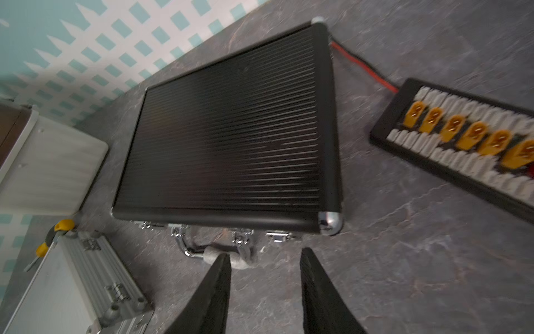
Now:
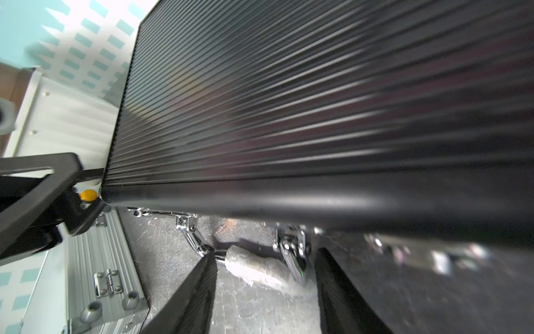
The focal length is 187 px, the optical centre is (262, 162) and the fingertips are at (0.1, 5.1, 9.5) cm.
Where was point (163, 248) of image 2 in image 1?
[166, 260]
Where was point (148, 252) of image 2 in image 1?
[149, 266]
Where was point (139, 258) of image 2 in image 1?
[138, 273]
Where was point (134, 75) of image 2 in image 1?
[141, 126]
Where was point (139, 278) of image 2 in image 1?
[140, 289]
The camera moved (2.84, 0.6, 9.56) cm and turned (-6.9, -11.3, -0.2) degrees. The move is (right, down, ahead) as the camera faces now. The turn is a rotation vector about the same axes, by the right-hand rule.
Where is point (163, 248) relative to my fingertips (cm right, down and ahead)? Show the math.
In image 1: (166, 260)
Lens distortion: small
Corrected for the turn = (166, 260) rotated by (6.9, 11.3, 0.2) degrees = (212, 227)
Parallax in x = 212 - 163 = 49 px
Pixels from centre = 212 - 262 = -50 px
Depth = (focal length × move right - pixels from centre × move ahead) / parallax = (187 × 2.84 - (-50) × 9.56) / 49 = (531.08 - (-478)) / 49 = 1009.08 / 49 = 20.6 cm
Right of the camera ≈ -11.0 cm
Down from the camera ≈ 8.9 cm
Offset = (right, down, depth) - fingertips = (-11.0, 8.9, 20.6) - (0.1, 5.1, 9.5) = (-11.1, 3.8, 11.1) cm
Would the fingertips close on that exact spot? no
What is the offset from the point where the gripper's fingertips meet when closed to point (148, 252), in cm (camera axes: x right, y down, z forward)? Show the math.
In image 1: (149, 266)
Lens distortion: small
Corrected for the turn = (149, 266) rotated by (6.9, 11.3, 0.2) degrees = (199, 230)
Parallax in x = 199 - 148 = 51 px
Pixels from centre = 199 - 262 = -63 px
Depth = (focal length × move right - pixels from centre × move ahead) / parallax = (187 × 2.84 - (-63) × 9.56) / 51 = (531.08 - (-602.28)) / 51 = 1133.36 / 51 = 22.2 cm
Right of the camera ≈ -13.6 cm
Down from the camera ≈ 10.0 cm
Offset = (right, down, depth) - fingertips = (-13.6, 10.0, 22.2) - (0.1, 5.1, 9.5) = (-13.7, 4.9, 12.7) cm
Would the fingertips close on that exact spot? no
